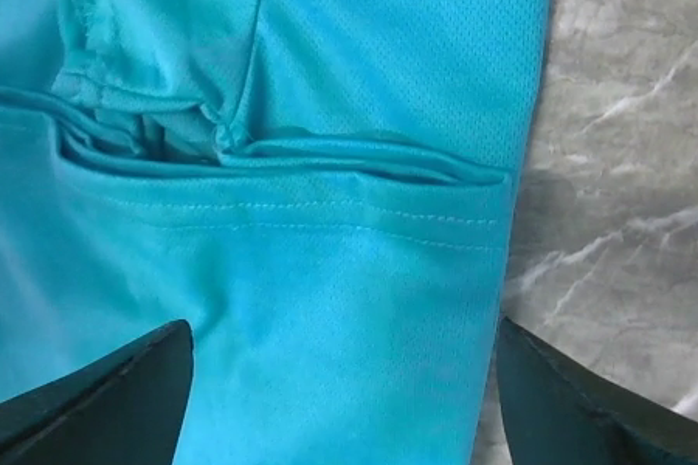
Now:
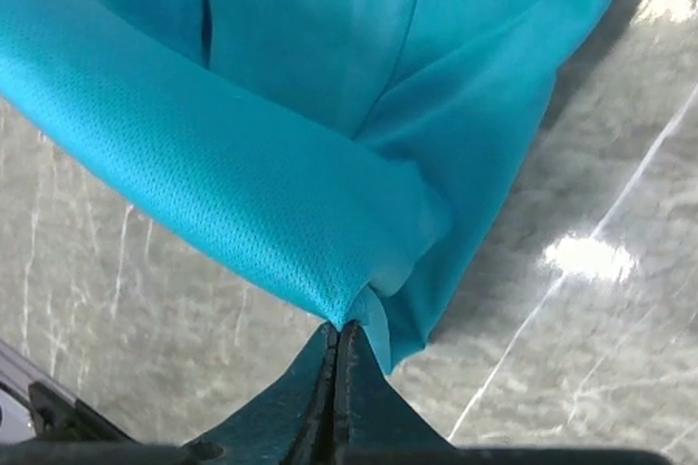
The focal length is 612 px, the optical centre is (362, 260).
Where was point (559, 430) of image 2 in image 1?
out of view
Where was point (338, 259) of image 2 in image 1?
moved
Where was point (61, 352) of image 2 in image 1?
out of view
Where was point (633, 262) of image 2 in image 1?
out of view
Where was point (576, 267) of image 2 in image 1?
out of view
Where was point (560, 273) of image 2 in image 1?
out of view
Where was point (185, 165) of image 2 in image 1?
out of view
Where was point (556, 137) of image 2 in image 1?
hidden
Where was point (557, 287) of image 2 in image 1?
out of view
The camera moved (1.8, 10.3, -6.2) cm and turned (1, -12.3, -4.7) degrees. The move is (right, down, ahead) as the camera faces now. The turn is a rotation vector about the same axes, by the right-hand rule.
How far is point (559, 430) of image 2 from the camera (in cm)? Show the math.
Match in image 1: out of view, so can't triangulate
Depth by eye ≈ 27.5 cm
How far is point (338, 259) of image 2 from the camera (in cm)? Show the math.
Match in image 1: it moved, so can't triangulate
Depth by eye ≈ 15.3 cm
